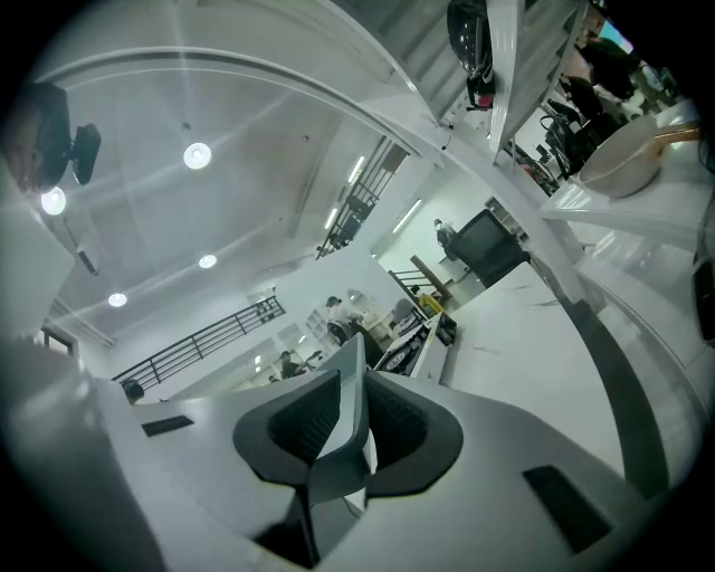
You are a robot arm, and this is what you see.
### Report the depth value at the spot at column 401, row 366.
1.4 ft from the camera.

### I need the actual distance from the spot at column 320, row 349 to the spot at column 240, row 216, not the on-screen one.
I'd say 16.5 ft.

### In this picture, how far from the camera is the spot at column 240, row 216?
The spot at column 240, row 216 sits about 15.8 ft away.

